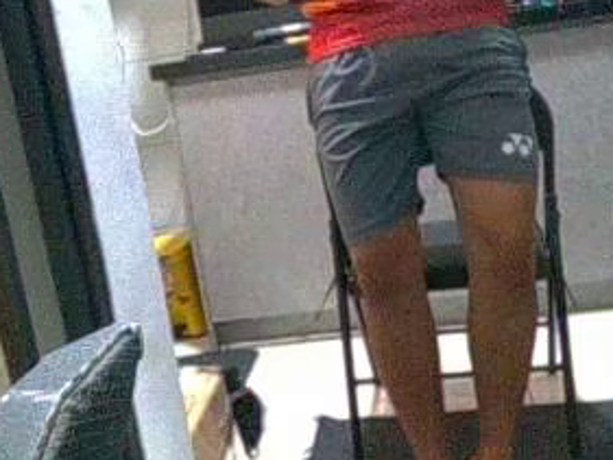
[request] what is distance of the surface at column 365, row 123 to the camera
(in feet) Answer in a sentence.
[reply] I'd say 4.4 feet.
[request] distance the surface at column 345, row 190 and the surface at column 515, row 90
(in feet) Tell me briefly.
[reply] Approximately 1.0 feet.
[request] Less than 7 feet from the camera: is that where the surface at column 413, row 310 is?
[reply] yes
[request] Judging from the image, how far is the surface at column 413, row 310 from the surface at column 59, row 99 (feet)? Tell me briefly.
[reply] 2.1 feet or so.
[request] depth of the surface at column 345, row 190
(in feet) Tell me briefly.
[reply] Looks like 4.4 feet.
[request] How far back is the surface at column 515, row 90 relative to the surface at column 59, row 99, as seen by the camera (feet)? Tell me briefly.
[reply] Roughly 1.0 feet.
